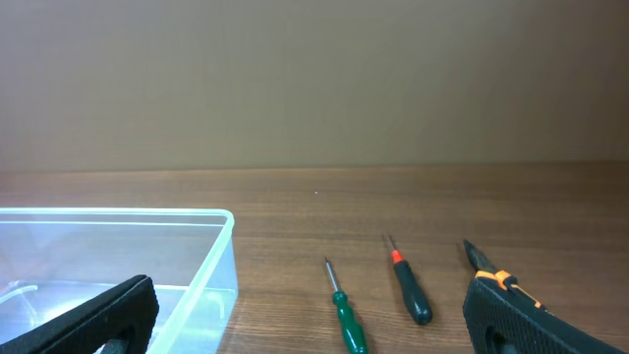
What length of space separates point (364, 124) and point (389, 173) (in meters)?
0.104

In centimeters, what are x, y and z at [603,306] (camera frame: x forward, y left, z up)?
(30.3, -28.0, -12.5)

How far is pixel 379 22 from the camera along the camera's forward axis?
0.524 m

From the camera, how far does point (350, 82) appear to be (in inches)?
22.54

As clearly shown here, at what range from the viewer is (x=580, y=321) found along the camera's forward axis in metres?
0.290

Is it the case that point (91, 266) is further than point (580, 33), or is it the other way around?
point (580, 33)

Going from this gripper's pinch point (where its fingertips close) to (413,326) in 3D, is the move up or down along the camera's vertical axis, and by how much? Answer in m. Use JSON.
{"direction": "down", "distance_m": 0.106}

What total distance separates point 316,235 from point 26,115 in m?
0.691

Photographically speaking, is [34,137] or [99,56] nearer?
[99,56]

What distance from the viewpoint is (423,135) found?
603mm

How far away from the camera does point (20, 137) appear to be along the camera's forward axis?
696 mm

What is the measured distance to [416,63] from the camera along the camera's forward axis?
54.7 cm

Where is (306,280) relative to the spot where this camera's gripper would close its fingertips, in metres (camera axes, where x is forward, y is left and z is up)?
(0.266, 0.006, -0.084)

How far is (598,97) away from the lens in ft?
1.779

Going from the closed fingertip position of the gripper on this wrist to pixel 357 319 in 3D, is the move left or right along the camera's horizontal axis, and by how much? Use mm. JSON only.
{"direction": "right", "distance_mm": 45}

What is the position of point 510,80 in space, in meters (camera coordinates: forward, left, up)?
(0.544, -0.343, 0.165)

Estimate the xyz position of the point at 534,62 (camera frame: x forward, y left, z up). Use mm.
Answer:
(528, -372, 190)

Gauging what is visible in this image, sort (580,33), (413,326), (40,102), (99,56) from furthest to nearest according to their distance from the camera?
(40,102)
(99,56)
(580,33)
(413,326)

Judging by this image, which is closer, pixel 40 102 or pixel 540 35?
pixel 540 35

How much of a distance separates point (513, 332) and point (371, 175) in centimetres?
52.6

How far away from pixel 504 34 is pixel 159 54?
59.9 centimetres

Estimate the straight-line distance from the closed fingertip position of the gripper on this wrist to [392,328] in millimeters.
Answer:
241

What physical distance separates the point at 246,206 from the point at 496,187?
0.413 meters

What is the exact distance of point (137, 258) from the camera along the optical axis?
1.140 feet

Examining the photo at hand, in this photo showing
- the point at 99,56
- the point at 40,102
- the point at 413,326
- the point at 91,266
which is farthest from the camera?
the point at 40,102

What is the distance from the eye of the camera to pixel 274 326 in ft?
1.006

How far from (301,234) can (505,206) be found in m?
0.308
